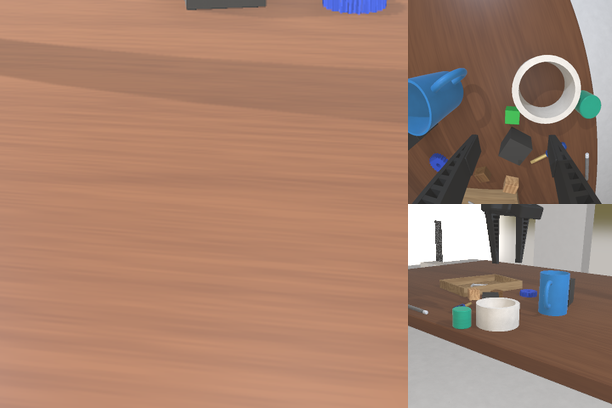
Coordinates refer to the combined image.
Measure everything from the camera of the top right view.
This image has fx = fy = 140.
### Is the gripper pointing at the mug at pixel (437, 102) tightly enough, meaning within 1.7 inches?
no

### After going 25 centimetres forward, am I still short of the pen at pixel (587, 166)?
no

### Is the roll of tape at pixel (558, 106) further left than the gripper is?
no

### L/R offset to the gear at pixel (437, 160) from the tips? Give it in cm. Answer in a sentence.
Taken left-right from the claw, the gear at pixel (437, 160) is located 18.5 centimetres to the left.

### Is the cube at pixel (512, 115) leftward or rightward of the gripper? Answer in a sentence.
Measured against the claw, the cube at pixel (512, 115) lies left.

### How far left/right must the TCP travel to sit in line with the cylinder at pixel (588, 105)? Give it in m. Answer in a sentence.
The left/right gap between the gripper fingers and the cylinder at pixel (588, 105) measures 0.106 metres to the right.

